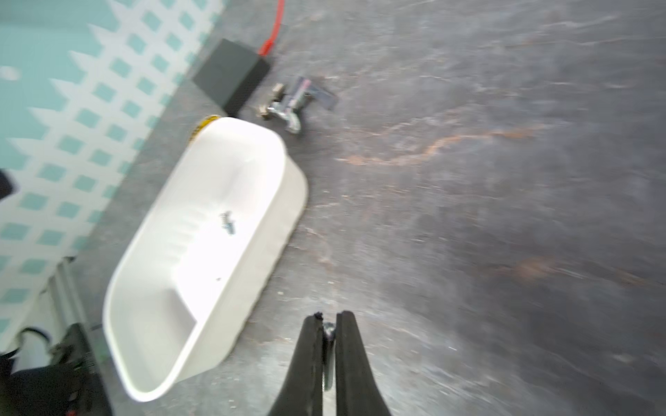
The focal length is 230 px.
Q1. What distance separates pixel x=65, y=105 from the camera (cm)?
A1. That's 44.5 centimeters.

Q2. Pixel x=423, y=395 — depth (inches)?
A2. 6.3 inches, roughly.

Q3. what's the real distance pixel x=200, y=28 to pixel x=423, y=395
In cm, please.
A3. Best guess: 77.2 centimeters.

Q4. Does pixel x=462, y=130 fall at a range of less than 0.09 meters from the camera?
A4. No

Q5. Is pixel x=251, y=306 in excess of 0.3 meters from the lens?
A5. No

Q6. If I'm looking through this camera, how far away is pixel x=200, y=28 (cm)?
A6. 57.8 centimeters from the camera.

